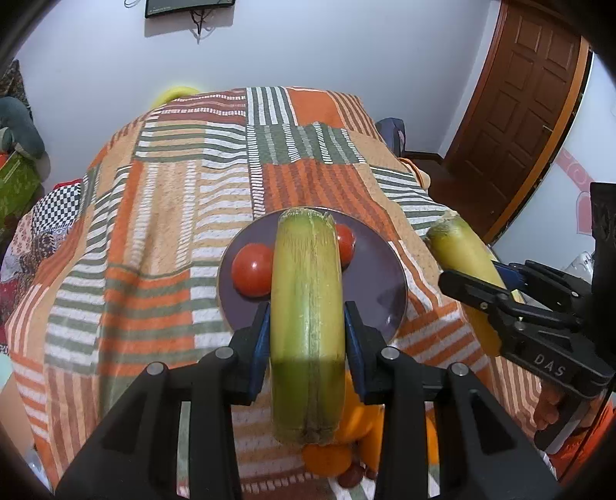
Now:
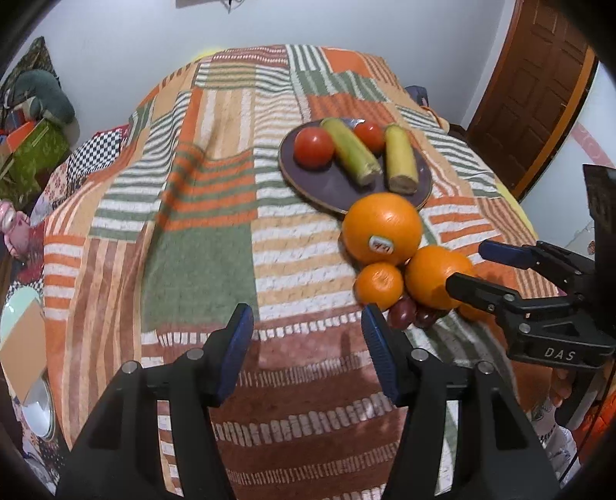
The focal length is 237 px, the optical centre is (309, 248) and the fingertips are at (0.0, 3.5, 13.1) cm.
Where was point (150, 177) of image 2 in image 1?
[90, 294]
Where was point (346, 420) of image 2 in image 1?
out of view
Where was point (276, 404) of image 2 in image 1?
out of view
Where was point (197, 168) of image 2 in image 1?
[132, 293]
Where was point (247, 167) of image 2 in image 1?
[184, 298]
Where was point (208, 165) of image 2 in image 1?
[144, 285]
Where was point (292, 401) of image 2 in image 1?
out of view
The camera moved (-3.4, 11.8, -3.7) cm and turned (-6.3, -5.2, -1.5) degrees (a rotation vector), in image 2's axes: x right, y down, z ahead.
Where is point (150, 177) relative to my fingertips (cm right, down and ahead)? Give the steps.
In image 1: (90, 294)
Lens distortion: too large to triangulate
Depth ≈ 24.7 cm
Right of the camera ≈ -20.6 cm
Down from the camera ≈ -9.1 cm
From the fingertips = (right, down, depth) - fingertips = (-20.6, -9.1, 24.7) - (0.0, 3.5, 13.1) = (-20.6, -12.6, 11.6) cm
Between the fingers? no
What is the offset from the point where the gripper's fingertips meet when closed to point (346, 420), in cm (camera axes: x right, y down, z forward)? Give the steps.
In image 1: out of view, so can't triangulate
Depth ≈ 12.4 cm
Right of the camera ≈ 2.4 cm
Down from the camera ≈ 11.3 cm
From the fingertips = (right, down, depth) - fingertips = (2.4, 11.3, 12.4) - (0.0, 3.5, 13.1) = (2.4, 7.8, -0.7) cm
Between the fingers? no
